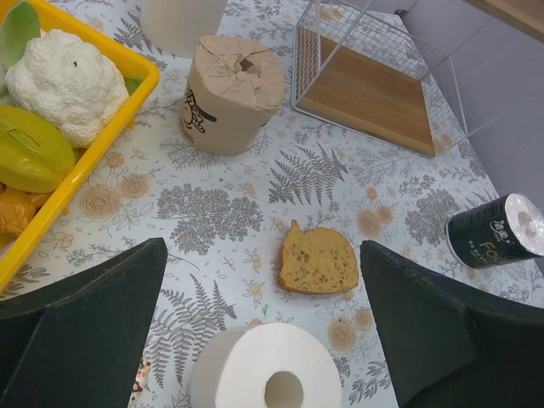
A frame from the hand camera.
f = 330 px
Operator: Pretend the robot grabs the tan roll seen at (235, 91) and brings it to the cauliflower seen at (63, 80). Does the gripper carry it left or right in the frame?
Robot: Left
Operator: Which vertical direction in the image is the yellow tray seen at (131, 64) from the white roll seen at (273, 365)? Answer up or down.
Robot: Up
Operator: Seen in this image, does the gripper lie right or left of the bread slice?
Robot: Left
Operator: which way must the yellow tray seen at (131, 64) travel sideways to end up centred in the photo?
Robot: Right
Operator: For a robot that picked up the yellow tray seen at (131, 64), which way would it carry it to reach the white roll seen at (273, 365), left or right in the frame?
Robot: Right
